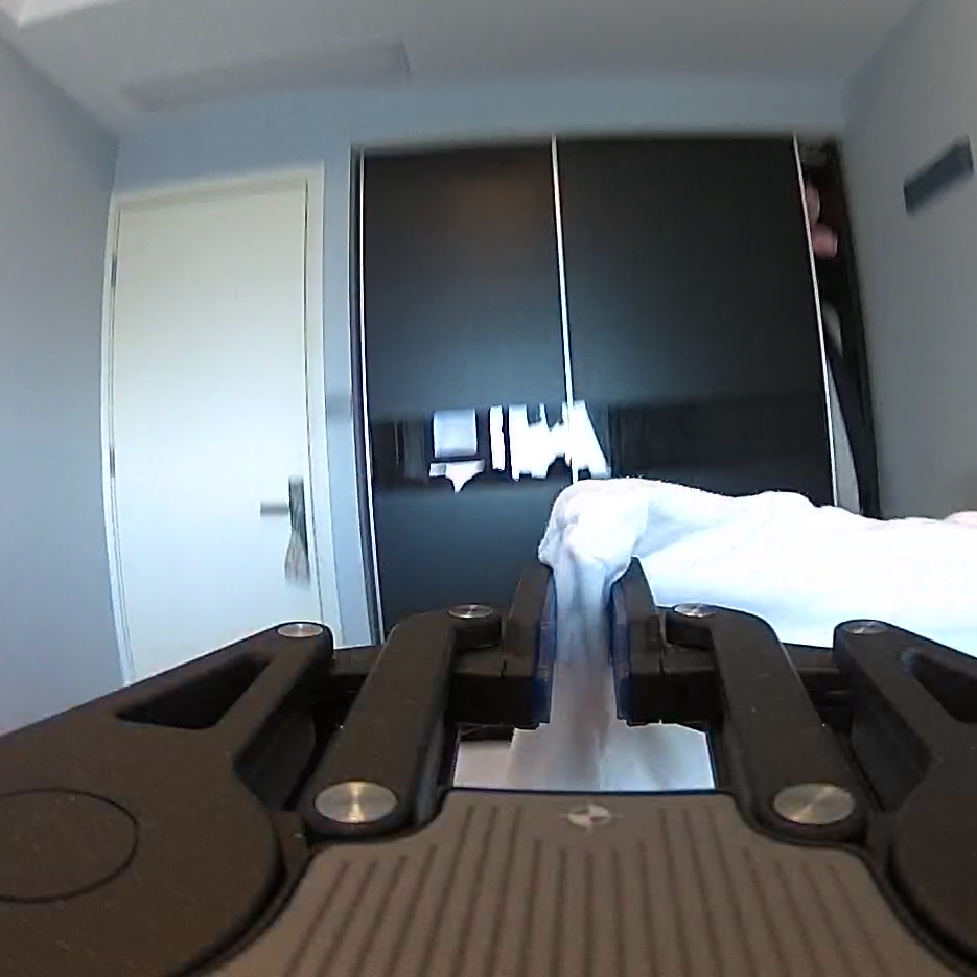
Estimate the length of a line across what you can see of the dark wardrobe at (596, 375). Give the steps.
Physical span ≈ 160.2 cm
Edges: (363, 392), (822, 360)
Apparent span = √((822 − 363)² + (392 − 360)²) = 460 px
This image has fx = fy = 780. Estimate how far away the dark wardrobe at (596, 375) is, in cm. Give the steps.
Distance from the camera = focal length × physical span ÷ apparent span = 780 × 160.2 ÷ 460 = 271.6 cm
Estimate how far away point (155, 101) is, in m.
2.31
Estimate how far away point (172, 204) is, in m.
2.51
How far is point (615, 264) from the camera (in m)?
2.67
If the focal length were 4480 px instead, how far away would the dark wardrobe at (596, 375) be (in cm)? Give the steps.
Distance from the camera = focal length × physical span ÷ apparent span = 4480 × 160.2 ÷ 460 = 1560.2 cm
